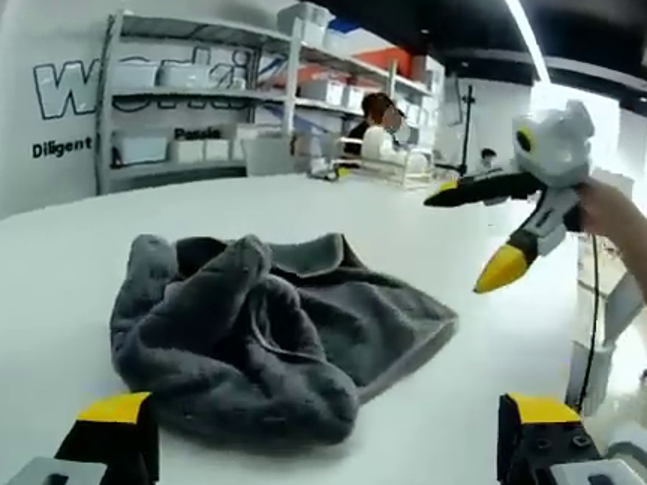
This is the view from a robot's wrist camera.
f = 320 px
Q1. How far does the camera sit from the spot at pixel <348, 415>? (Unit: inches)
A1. 7.0 in.

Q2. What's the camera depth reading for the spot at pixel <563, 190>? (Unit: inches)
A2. 8.9 in.

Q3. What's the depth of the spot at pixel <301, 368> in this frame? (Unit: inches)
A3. 8.4 in.

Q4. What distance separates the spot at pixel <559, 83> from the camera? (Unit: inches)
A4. 149.8 in.

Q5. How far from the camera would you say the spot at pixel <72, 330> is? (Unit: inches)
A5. 10.1 in.

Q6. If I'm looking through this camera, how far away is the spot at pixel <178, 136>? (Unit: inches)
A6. 99.8 in.

